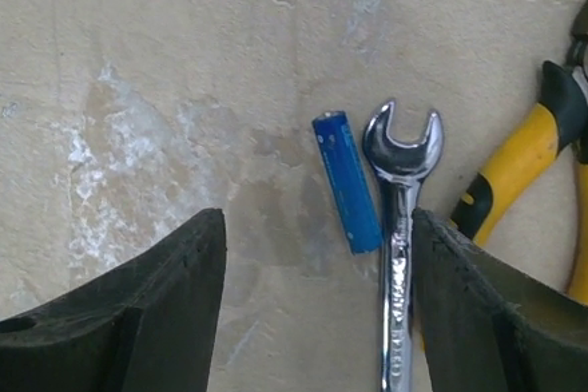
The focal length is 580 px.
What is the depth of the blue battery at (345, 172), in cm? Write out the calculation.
Real size ≈ 4.4 cm
Edges: (328, 113), (368, 252)
Apparent size = √((368 - 328)² + (252 - 113)²) = 145 px
Depth = focal length · real size / apparent size = 580 · 4.4 / 145 = 17.6 cm
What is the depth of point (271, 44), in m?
0.171
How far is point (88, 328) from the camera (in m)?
0.068
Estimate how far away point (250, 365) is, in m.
0.188
